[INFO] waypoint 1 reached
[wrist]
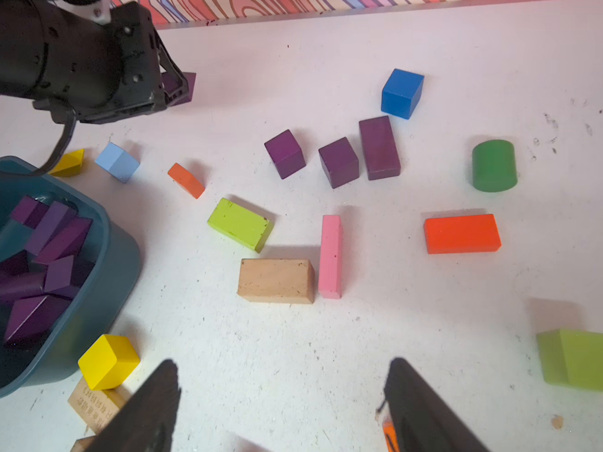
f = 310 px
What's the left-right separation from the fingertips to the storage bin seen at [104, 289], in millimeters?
158 left
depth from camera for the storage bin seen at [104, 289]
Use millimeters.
274
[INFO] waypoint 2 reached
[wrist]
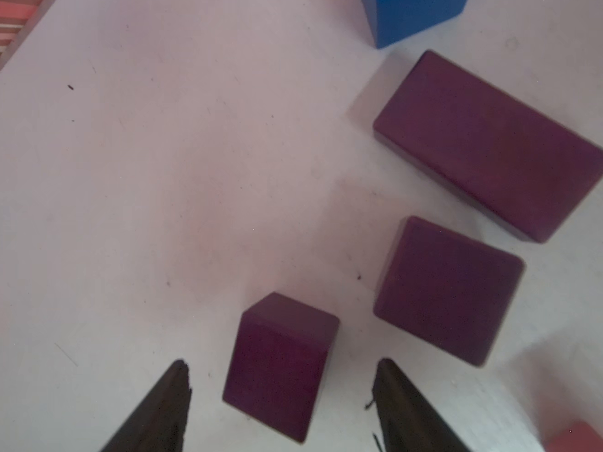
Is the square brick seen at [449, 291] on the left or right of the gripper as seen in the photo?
right
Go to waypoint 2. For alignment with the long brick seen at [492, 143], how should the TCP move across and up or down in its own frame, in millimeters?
64 right / 61 up
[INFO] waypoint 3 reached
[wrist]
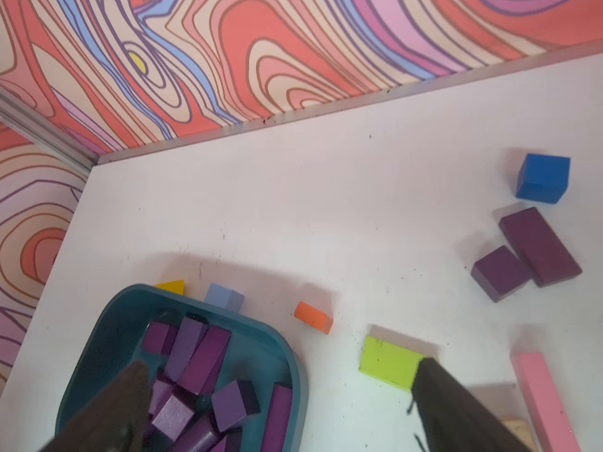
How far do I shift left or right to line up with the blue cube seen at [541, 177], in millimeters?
229 right
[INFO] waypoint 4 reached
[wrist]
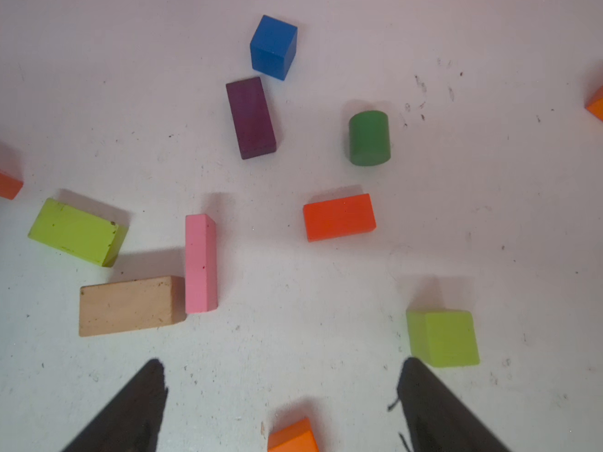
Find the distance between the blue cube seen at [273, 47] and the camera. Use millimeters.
246
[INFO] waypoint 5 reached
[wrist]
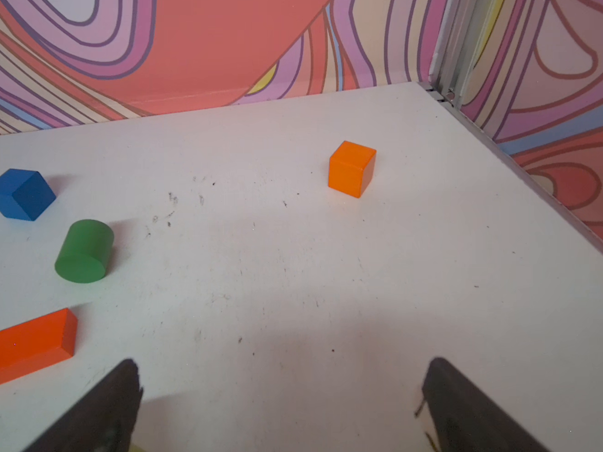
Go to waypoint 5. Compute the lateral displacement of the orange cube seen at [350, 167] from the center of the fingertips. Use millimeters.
54 right
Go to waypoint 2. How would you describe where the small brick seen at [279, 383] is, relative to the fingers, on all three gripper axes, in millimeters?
1 left / 7 down / 3 forward
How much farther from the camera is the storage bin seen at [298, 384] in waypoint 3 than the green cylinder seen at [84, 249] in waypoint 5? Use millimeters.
34
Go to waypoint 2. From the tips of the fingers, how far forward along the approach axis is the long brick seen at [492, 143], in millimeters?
30
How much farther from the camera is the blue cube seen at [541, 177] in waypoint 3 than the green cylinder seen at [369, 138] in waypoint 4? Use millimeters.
42
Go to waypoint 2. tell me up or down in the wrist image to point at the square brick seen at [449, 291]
up
